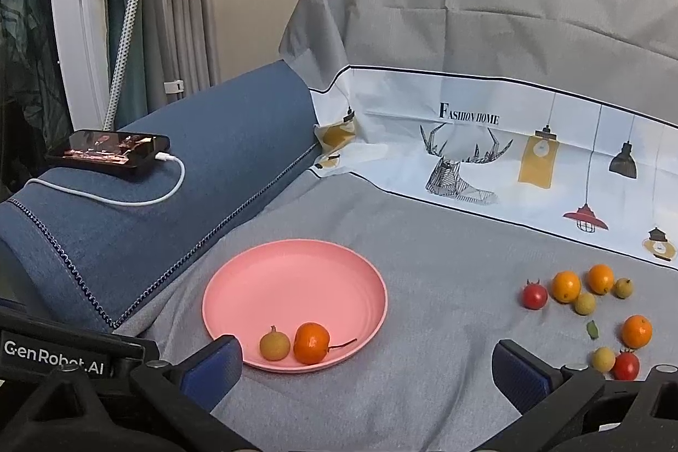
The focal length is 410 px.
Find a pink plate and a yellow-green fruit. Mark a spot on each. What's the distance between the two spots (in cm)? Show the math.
Pink plate: at (284, 285), depth ≈ 46.5 cm
Yellow-green fruit: at (583, 304), depth ≈ 44.1 cm
Gap in the image plane ≈ 35.5 cm
Depth gap = 46.5 - 44.1 = 2.4 cm
Straight-line distance = √(gap in the image plane² + depth gap²) = √(35.5² + 2.4²) = 35.6 cm
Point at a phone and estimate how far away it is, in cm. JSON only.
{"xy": [120, 154], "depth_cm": 38.3}
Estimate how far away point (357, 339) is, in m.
0.406
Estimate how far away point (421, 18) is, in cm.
66.5
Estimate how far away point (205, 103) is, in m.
0.551
